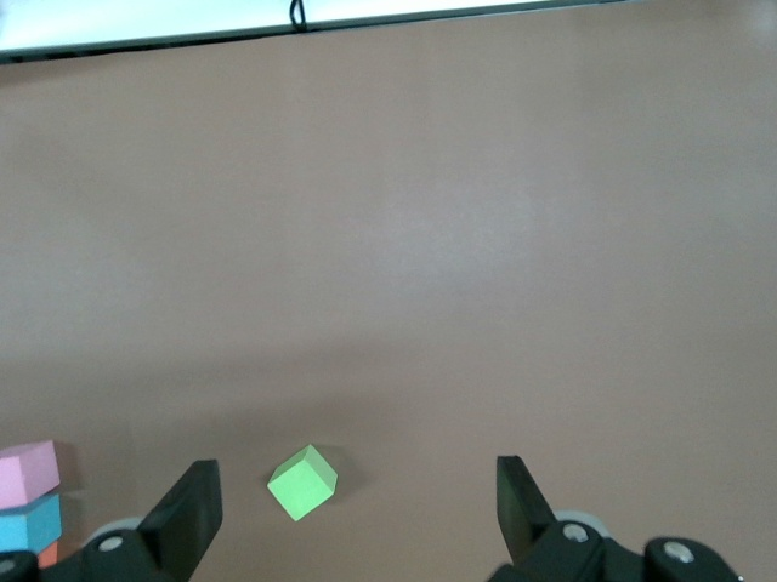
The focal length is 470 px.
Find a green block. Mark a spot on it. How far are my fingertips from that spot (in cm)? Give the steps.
Where the fingertips would meet: at (360, 463), depth ≈ 16.4 cm
Green block: at (304, 481), depth ≈ 58.8 cm
Ahead = object depth - fingertip depth = 58.8 - 16.4 = 42.4 cm
Right of the fingertips ≈ -9.9 cm
Down from the fingertips ≈ 17.8 cm
Total distance = √(ahead² + right² + down²) = √(42.4² + (-9.9)² + 17.8²) = 47.0 cm
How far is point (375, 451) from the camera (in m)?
0.650
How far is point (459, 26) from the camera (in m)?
0.638
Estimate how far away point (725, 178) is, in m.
0.644
